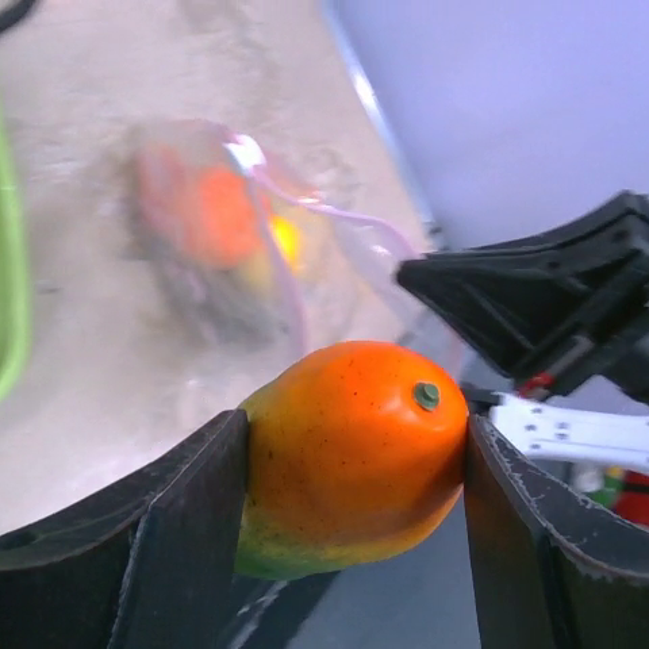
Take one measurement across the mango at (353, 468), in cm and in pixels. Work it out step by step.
True span ≈ 5.5 cm
Edge pixels: (350, 564), (358, 341)
Span in pixels = sqrt((358 - 350)^2 + (564 - 341)^2) = 223 px
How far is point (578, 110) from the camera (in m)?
0.649
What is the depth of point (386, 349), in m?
0.141
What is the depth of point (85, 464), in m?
0.442
